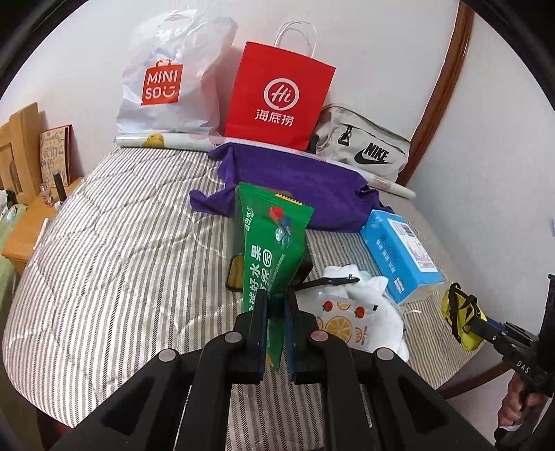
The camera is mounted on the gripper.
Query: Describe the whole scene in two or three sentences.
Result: A striped surface holds a purple cloth, a green packet, a blue and white box and a plastic bag printed with fruit slices, with a white bag, a red paper bag and a white pouch along the back. A black gripper reaches in from the front, and a second one at the right, by a person's hand, holds something yellow. Wooden furniture is visible at the left.
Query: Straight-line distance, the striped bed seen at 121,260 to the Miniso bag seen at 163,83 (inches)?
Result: 14.2 inches
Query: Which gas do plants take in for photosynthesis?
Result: Carbon dioxide
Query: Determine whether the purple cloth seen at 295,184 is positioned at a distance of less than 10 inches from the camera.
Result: no
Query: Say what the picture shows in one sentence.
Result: Black grippers are working over a striped surface that holds bags, a cloth and several packages.
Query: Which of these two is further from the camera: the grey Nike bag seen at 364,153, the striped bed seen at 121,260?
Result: the grey Nike bag
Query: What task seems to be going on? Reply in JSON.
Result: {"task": "picking up and sorting or packing items on a striped surface with grippers"}
